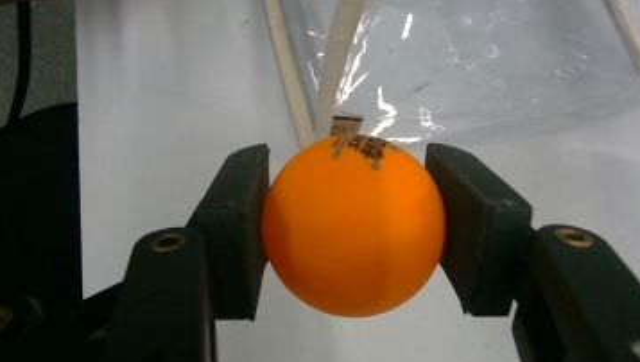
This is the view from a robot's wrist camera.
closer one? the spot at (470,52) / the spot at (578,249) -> spot at (578,249)
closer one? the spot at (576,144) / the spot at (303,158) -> spot at (303,158)
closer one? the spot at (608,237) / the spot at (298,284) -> spot at (298,284)
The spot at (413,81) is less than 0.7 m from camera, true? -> yes
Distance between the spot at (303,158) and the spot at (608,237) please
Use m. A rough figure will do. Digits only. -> 0.25
